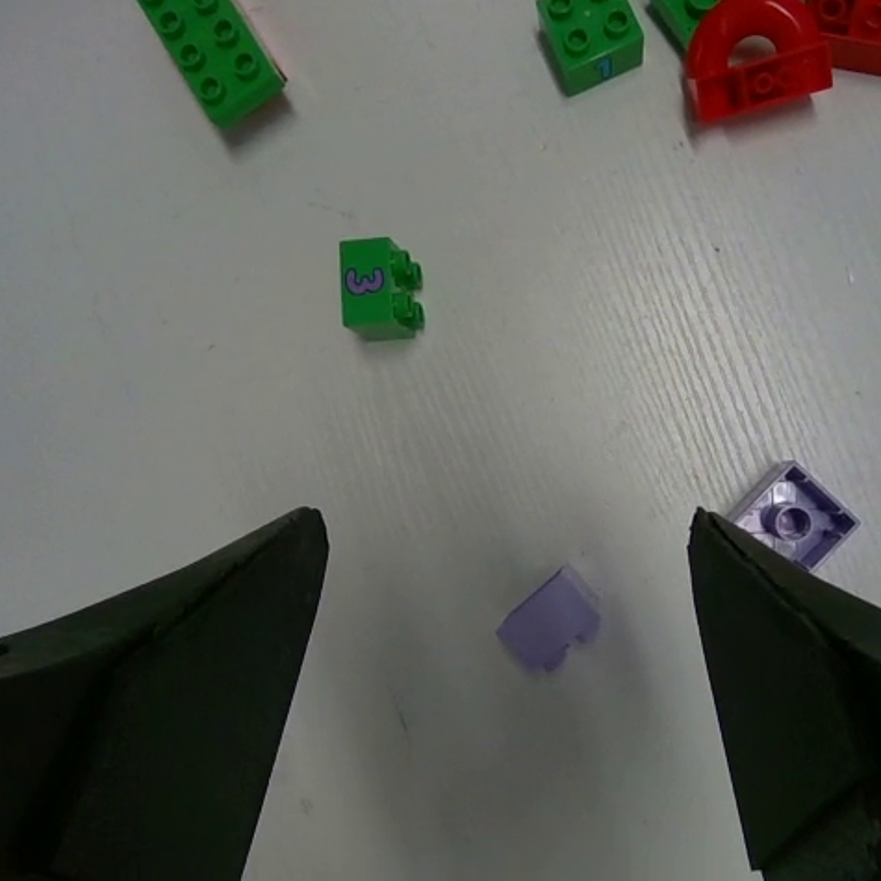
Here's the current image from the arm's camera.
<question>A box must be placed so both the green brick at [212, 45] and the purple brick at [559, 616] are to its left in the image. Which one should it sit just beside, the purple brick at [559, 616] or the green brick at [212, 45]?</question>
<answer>the purple brick</answer>
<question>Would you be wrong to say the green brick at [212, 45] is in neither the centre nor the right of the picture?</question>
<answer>no</answer>
